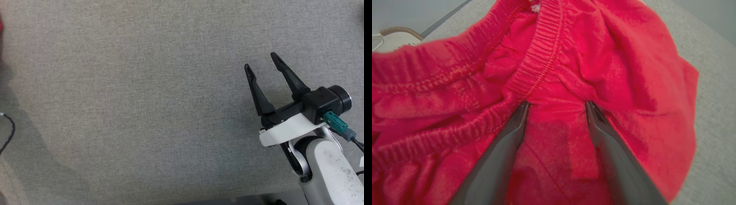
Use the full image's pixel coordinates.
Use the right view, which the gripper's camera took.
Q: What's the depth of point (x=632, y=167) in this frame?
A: The depth of point (x=632, y=167) is 6.1 cm.
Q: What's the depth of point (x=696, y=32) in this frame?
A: The depth of point (x=696, y=32) is 11.2 cm.
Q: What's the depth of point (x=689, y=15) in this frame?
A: The depth of point (x=689, y=15) is 11.8 cm.
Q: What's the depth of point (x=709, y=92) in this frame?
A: The depth of point (x=709, y=92) is 9.5 cm.
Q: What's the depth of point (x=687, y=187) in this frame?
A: The depth of point (x=687, y=187) is 7.7 cm.
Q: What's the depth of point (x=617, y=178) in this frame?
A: The depth of point (x=617, y=178) is 6.1 cm.
